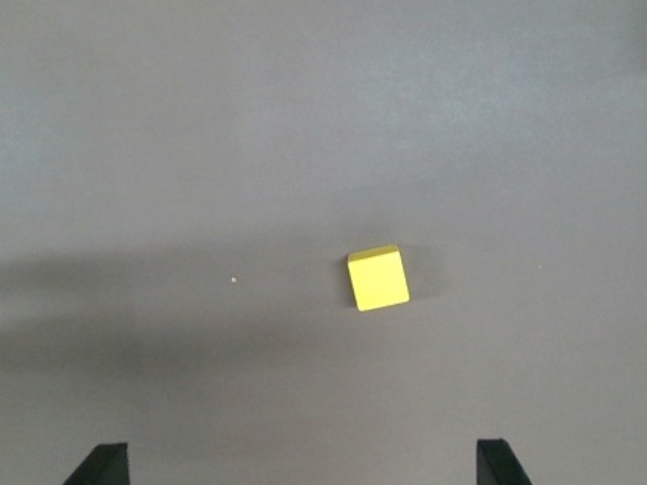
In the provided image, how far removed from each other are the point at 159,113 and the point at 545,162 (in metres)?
0.384

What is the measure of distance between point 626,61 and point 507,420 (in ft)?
1.237

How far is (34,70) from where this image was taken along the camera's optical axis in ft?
1.945

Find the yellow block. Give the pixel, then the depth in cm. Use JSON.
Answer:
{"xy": [377, 279], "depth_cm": 55.2}

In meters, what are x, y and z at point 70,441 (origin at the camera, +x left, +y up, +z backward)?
(0.274, -0.217, -0.650)

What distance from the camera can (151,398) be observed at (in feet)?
2.088

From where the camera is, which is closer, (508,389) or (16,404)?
(508,389)

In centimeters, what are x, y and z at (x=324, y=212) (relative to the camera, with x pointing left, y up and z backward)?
(-0.1, 3.0, -59.4)

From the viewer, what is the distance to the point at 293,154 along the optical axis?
587 mm

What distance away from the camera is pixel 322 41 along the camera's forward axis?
1.866 ft

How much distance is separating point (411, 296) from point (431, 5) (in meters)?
0.285

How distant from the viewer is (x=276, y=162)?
58.9cm

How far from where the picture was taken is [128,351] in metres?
0.630

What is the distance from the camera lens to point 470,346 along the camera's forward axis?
60.3cm

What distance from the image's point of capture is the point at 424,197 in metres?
0.584

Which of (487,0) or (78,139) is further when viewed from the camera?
(78,139)

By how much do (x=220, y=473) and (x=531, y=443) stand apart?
0.334 meters

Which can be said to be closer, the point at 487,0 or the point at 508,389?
the point at 487,0
